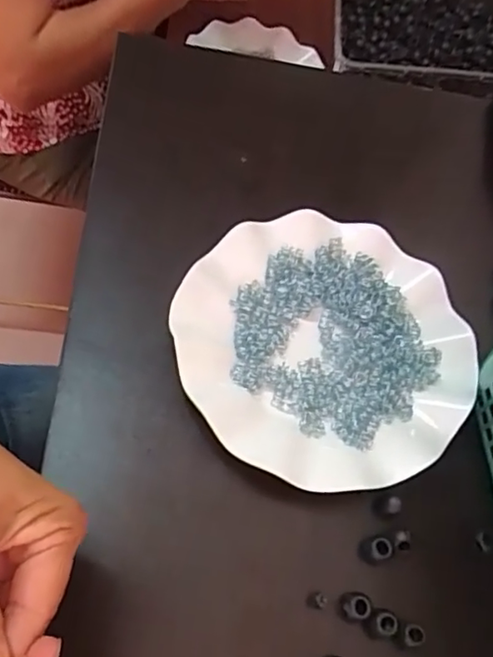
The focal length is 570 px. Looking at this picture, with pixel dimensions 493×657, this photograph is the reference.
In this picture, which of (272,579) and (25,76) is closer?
(272,579)

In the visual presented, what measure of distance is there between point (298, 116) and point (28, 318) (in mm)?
817

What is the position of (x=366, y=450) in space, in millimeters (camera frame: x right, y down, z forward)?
(71, 76, 343)

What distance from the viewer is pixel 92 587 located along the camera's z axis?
29.3 cm

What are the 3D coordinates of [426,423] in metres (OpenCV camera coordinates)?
(0.110, 0.061, 0.354)

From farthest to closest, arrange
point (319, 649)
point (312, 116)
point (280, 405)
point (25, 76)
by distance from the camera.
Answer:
point (25, 76) > point (312, 116) > point (280, 405) > point (319, 649)

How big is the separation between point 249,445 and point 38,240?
934 millimetres

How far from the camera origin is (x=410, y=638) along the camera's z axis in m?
0.30

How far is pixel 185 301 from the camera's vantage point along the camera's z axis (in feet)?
1.17

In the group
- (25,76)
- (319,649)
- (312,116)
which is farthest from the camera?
(25,76)

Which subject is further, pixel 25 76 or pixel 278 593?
pixel 25 76

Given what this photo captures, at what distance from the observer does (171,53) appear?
0.50 metres

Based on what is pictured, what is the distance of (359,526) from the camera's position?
1.103ft

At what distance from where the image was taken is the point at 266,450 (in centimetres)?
32.8

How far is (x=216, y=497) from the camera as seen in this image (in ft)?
1.07

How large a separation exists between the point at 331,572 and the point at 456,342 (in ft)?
0.55

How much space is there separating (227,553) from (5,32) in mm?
549

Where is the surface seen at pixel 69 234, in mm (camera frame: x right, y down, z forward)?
(-343, -170, 1125)

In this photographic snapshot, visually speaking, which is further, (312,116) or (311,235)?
(312,116)

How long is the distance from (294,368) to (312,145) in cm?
18.9

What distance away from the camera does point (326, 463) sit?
0.33m

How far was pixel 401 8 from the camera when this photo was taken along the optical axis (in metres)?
0.81

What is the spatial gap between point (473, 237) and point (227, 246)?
198mm
